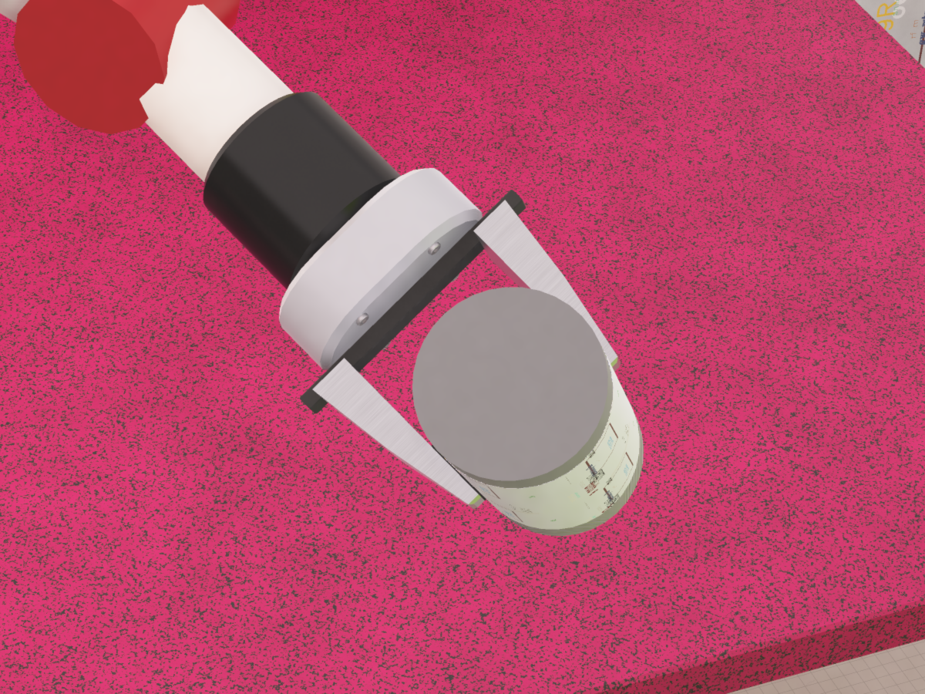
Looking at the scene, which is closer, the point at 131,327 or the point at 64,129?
the point at 131,327

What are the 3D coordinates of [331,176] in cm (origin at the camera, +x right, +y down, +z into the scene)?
(-4.4, -5.8, 80.0)

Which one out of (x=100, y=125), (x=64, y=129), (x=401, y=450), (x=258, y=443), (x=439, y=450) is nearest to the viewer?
(x=439, y=450)

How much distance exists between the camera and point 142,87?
32.56 inches

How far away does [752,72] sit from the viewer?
159.2 cm

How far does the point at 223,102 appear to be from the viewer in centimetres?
81.6

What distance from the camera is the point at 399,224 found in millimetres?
793

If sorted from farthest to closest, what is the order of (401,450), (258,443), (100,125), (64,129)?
(64,129) > (258,443) > (100,125) > (401,450)

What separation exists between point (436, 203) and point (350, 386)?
0.225 ft

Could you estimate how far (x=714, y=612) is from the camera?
3.870 ft

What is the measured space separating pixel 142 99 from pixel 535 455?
220 mm

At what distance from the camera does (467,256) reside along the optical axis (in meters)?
0.810

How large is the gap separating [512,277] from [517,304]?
0.109 meters

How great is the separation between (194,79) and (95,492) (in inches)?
18.13

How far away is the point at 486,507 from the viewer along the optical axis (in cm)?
123.6

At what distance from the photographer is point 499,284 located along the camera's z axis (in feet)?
4.568

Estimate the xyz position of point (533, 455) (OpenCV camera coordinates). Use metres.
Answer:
(0.021, 0.032, 0.702)

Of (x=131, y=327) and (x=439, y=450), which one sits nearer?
(x=439, y=450)

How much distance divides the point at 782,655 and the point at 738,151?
44.1 cm

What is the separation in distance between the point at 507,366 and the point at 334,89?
87.2cm

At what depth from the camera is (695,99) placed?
1563mm

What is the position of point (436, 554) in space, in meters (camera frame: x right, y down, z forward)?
(-0.013, 0.106, 1.207)

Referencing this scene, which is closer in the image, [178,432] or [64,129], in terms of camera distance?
[178,432]
